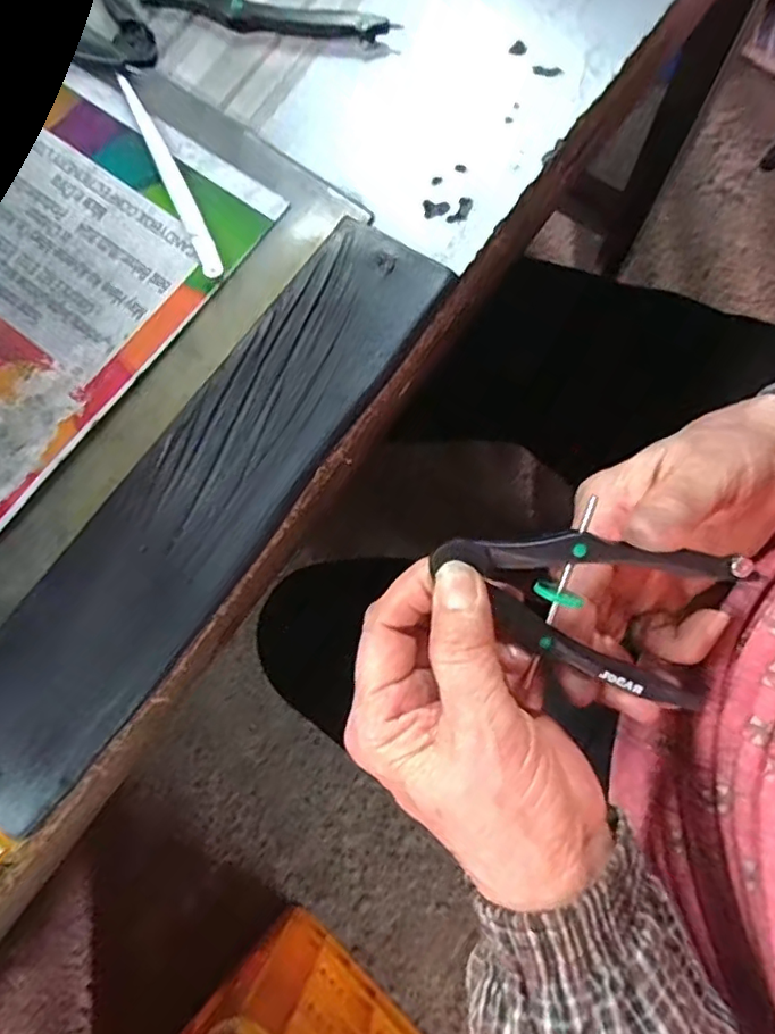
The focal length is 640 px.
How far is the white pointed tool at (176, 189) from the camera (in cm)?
24.8
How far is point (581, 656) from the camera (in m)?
0.222
